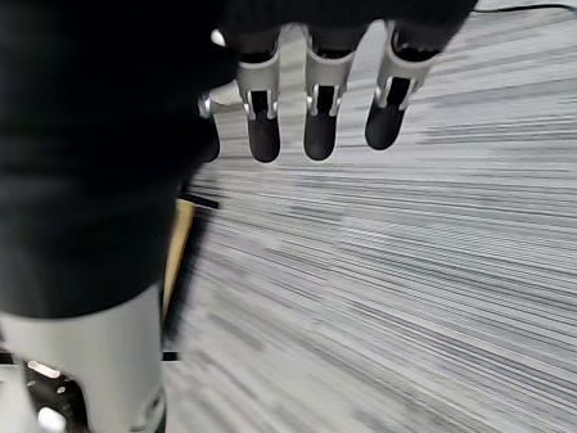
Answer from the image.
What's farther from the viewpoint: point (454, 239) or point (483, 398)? point (454, 239)
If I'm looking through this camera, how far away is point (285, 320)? approx. 94.6 centimeters
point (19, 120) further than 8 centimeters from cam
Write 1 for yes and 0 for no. 0
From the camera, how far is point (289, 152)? approx. 108.7 centimeters
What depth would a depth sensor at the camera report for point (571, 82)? approx. 65.7 centimeters
